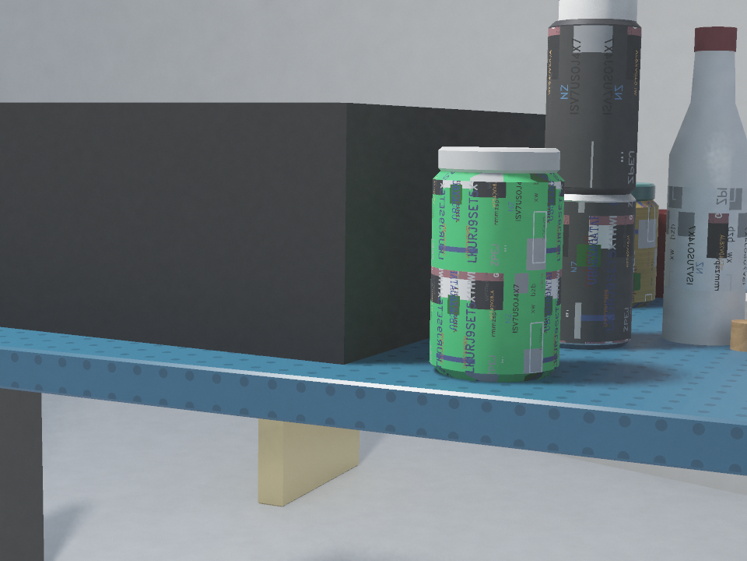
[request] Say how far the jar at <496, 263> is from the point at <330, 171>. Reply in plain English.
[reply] The estimated distance from the point at <330, 171> to the jar at <496, 263> is 13.2 centimetres.
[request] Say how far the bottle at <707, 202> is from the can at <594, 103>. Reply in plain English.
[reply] The estimated distance from the can at <594, 103> to the bottle at <707, 202> is 11.7 centimetres.
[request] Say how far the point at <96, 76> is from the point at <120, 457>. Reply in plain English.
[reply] The estimated distance from the point at <120, 457> to the point at <96, 76> is 202.9 centimetres.
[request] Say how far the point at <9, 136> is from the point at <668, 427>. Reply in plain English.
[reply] The estimated distance from the point at <668, 427> to the point at <9, 136> is 53.5 centimetres.
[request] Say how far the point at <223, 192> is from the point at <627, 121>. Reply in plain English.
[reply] The estimated distance from the point at <627, 121> to the point at <223, 192> is 28.7 centimetres.
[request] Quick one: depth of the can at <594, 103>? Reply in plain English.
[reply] From the lens, the can at <594, 103> is about 88.4 centimetres away.
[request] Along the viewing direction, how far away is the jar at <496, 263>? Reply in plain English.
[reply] Along the camera's viewing axis, the jar at <496, 263> is 76.7 centimetres out.
